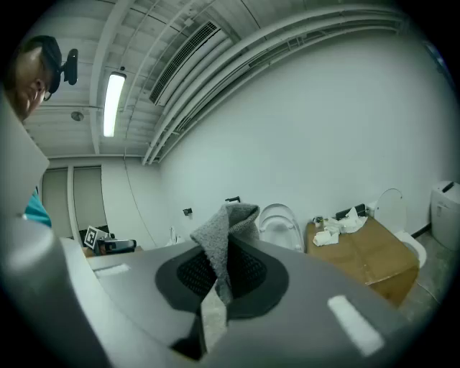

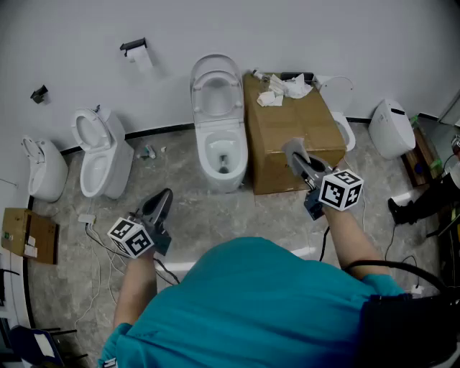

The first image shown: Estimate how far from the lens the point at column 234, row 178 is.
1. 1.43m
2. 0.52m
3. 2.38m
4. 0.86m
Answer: 1
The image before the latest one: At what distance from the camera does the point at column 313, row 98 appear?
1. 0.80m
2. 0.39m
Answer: 1
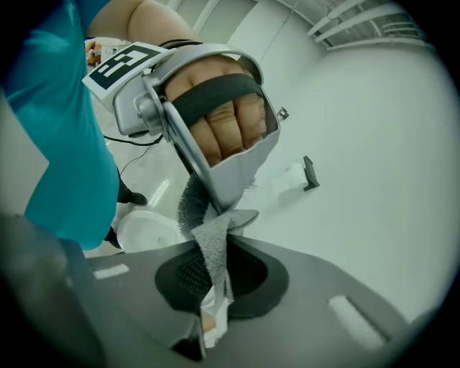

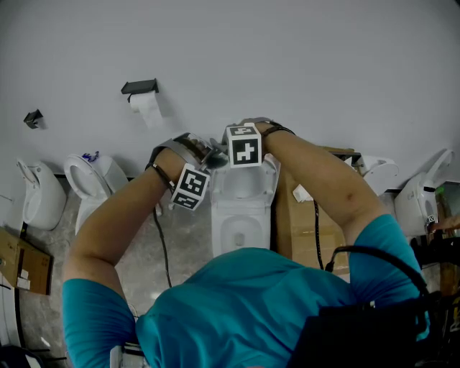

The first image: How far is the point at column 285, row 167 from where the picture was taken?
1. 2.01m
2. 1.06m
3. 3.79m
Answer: 2
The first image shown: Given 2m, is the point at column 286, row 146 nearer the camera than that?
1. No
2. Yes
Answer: 2
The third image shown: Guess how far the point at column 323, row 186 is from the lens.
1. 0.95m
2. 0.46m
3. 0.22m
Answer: 2
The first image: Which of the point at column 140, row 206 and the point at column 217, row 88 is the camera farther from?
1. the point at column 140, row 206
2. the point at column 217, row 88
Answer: 1
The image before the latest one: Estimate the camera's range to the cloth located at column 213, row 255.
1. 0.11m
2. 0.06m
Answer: 2
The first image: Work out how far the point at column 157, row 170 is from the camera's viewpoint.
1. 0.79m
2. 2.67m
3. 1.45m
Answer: 2
